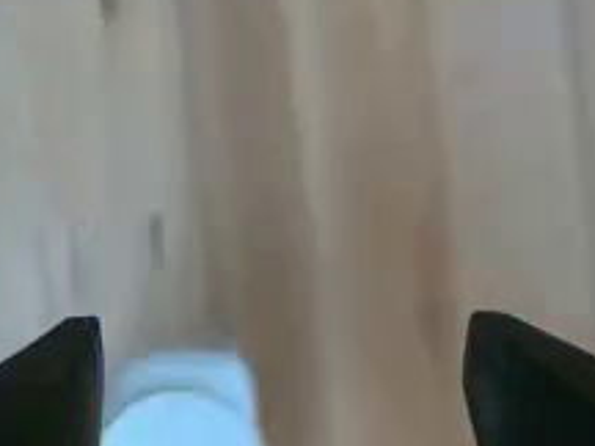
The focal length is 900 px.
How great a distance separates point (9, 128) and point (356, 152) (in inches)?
4.37

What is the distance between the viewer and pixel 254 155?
11.18 inches

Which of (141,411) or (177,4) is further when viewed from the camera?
(177,4)

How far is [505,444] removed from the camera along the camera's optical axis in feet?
0.319

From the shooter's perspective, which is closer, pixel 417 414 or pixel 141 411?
pixel 141 411

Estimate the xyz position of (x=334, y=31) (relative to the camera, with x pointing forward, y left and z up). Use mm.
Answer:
(288, -11, 61)

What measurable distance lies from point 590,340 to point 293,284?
95 mm

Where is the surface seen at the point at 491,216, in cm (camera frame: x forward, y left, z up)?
(29.0, -6.0, 0.2)

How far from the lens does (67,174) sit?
0.913ft

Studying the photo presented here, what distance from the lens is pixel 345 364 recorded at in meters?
0.284

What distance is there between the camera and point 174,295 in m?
0.280

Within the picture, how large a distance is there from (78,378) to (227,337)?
0.194 meters

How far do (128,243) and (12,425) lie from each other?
208 millimetres

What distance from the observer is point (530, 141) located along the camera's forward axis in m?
0.292

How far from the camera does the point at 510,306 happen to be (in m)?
0.289

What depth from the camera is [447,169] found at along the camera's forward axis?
289 millimetres

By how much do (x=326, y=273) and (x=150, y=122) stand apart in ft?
0.242

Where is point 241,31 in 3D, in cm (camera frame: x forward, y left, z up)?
(28.5, 1.9, 6.1)

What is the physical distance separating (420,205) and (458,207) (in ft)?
0.040

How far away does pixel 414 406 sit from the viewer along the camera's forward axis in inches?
11.23
